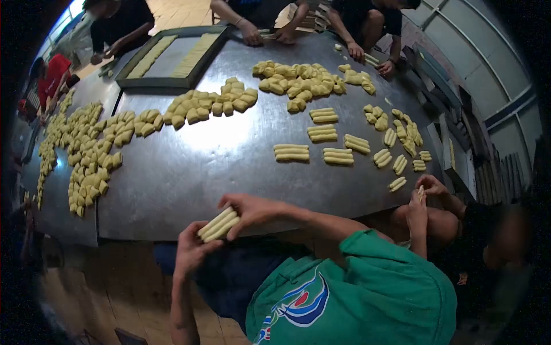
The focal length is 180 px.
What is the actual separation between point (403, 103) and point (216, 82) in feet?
2.868

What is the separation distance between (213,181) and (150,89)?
17.74 inches

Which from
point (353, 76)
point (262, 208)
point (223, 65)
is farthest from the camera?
point (353, 76)

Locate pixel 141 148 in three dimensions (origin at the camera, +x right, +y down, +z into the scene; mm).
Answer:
(-418, -95, 416)

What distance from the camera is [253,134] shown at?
503mm

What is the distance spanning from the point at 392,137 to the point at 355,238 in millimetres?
496

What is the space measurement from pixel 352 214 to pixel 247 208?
317 mm

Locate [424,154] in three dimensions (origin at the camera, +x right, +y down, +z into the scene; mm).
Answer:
(681, -116, 606)

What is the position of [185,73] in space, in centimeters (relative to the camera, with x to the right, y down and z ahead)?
(-31.6, -36.0, 46.1)

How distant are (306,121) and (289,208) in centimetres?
32.0

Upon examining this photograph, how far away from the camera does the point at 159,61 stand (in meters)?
0.493

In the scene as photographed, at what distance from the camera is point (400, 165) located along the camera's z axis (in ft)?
1.820

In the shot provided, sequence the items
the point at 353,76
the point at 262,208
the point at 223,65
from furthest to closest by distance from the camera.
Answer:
the point at 353,76 → the point at 223,65 → the point at 262,208

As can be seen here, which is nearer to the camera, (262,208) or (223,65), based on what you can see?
(262,208)

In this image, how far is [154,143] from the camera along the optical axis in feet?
1.408

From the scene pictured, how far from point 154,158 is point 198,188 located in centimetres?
17.4

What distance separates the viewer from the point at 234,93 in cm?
50.3

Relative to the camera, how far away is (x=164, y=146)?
0.433 meters

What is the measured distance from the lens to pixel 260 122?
0.519 metres

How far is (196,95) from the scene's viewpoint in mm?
474

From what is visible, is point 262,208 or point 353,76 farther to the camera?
point 353,76

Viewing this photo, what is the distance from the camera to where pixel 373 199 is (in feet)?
1.687
